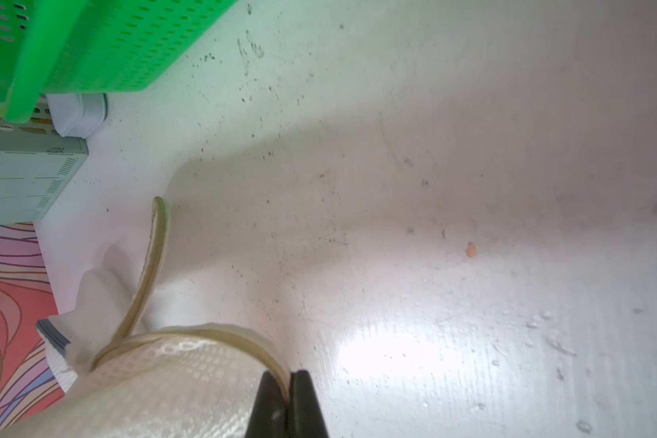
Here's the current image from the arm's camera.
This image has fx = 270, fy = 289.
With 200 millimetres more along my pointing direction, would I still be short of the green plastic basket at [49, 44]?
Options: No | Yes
No
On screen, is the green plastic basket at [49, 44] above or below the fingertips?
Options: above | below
above
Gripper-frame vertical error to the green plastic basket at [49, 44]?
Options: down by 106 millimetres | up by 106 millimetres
up by 106 millimetres
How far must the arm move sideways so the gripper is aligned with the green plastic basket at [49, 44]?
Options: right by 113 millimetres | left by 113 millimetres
left by 113 millimetres
